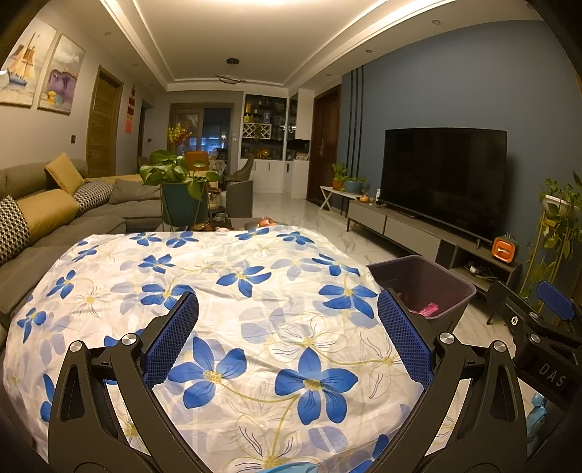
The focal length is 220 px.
(1) Which is closer to where the photo was taken from, the spot at x=369, y=251 or the spot at x=425, y=236?
A. the spot at x=425, y=236 B. the spot at x=369, y=251
Solution: A
(2) The spot at x=414, y=290 — depth?
A. 0.56 meters B. 1.06 meters
Solution: A
(3) More than 5.9 meters between the camera and the spot at x=189, y=100?
A. No B. Yes
Solution: A
